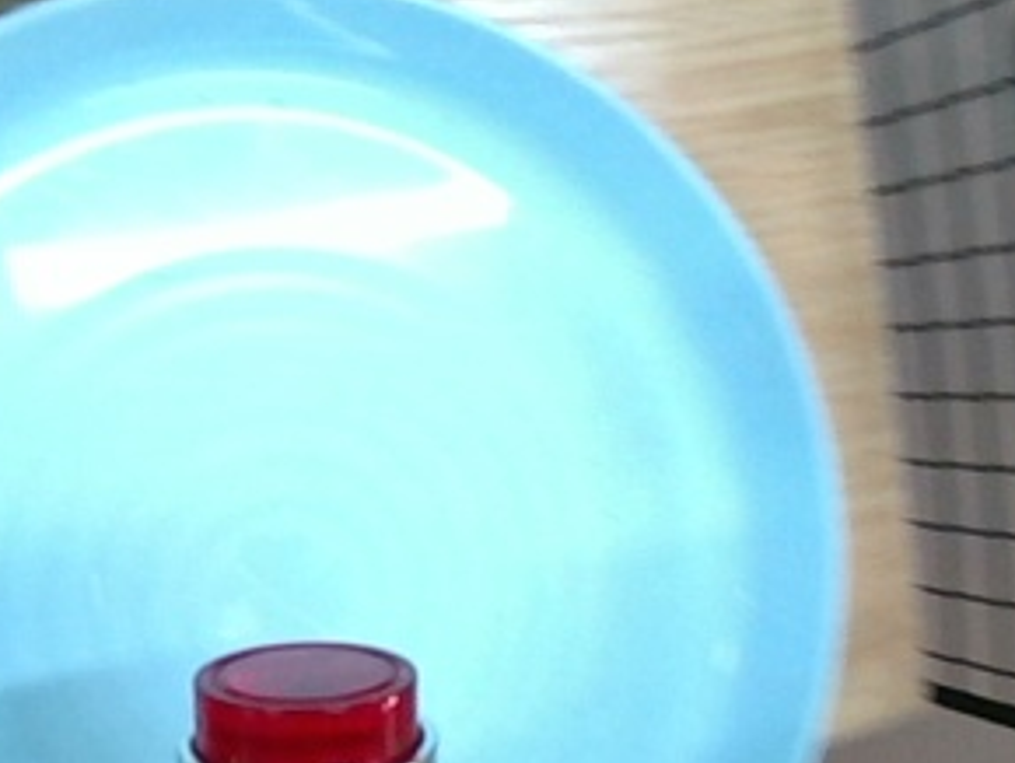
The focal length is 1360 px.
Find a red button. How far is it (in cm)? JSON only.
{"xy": [299, 719], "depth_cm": 14.6}
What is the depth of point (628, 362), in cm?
24.5
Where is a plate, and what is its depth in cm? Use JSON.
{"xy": [229, 309], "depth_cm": 21.9}
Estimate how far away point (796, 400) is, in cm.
24.6
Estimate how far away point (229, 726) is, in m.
0.149
